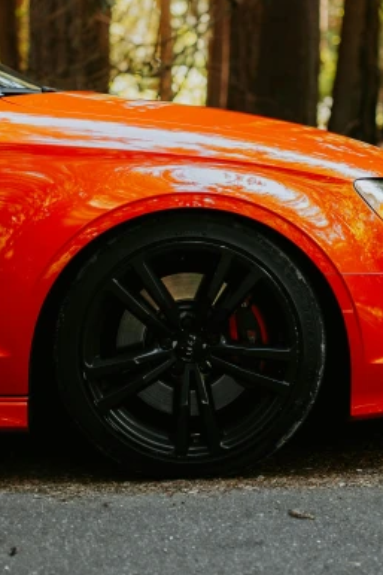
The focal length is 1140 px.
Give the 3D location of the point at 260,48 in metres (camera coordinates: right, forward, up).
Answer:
(0.57, 9.31, 1.98)

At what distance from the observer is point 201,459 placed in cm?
386

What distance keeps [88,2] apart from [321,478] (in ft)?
23.1

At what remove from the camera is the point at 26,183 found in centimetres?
372

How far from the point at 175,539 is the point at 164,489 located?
47 cm

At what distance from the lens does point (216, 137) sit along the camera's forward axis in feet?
12.9

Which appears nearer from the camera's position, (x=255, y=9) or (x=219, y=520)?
(x=219, y=520)

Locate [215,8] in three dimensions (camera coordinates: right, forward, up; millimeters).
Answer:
(241, 11302, 2809)

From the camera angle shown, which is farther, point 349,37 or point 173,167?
point 349,37

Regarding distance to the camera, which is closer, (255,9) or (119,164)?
(119,164)

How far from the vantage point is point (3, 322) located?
148 inches

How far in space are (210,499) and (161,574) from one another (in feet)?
1.89

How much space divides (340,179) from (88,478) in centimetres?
133

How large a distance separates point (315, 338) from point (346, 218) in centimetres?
42

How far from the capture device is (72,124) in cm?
385

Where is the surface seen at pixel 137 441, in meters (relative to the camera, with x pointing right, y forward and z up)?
(-0.18, 3.85, -0.51)

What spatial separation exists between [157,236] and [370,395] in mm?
903

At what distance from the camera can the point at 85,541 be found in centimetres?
334

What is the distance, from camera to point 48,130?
12.4ft

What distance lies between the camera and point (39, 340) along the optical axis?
3890 mm

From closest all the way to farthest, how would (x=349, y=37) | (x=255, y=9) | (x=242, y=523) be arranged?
(x=242, y=523)
(x=255, y=9)
(x=349, y=37)

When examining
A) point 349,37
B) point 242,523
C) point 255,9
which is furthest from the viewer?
point 349,37

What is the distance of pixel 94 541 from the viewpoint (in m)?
3.34
